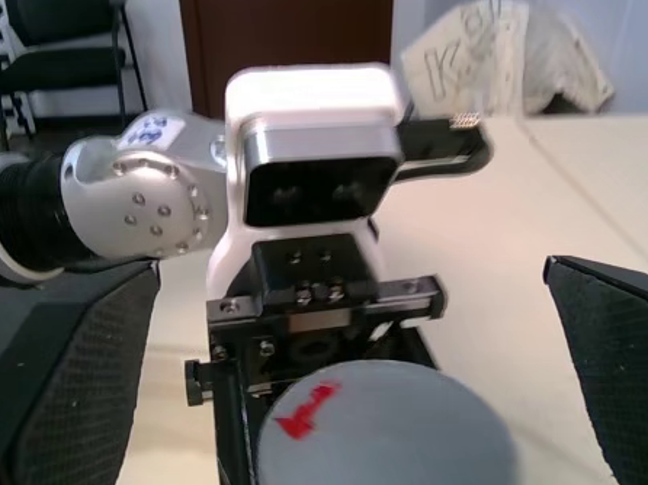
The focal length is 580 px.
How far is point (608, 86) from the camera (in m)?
1.158
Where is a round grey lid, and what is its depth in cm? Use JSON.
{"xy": [388, 463], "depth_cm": 9.8}
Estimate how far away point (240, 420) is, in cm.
15.9
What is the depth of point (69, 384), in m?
0.066
